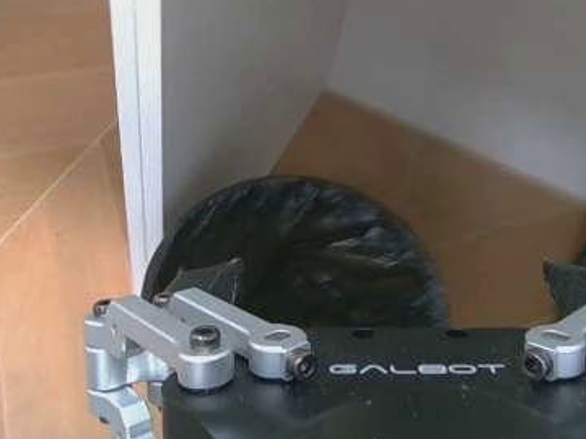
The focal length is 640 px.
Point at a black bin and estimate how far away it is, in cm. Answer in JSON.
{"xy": [300, 256], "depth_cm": 66.0}
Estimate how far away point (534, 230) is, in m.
1.022
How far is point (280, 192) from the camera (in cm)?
61.2
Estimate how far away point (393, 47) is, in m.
1.008
